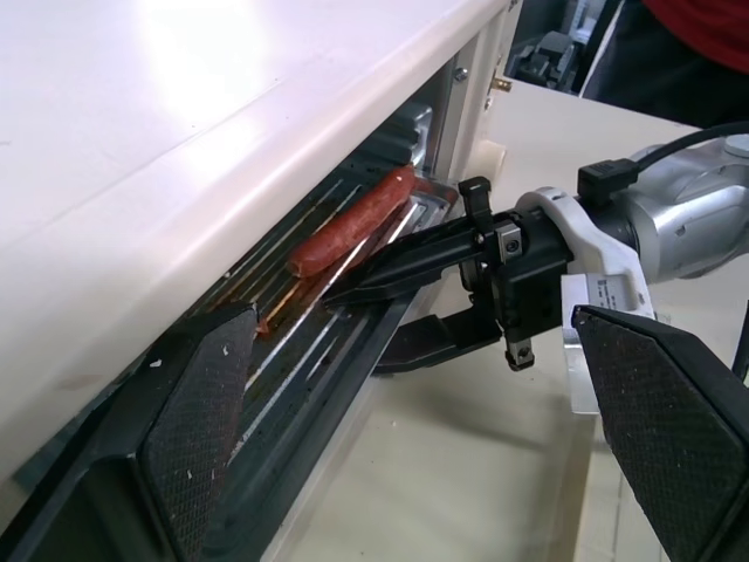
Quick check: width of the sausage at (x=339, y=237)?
0.6 inches
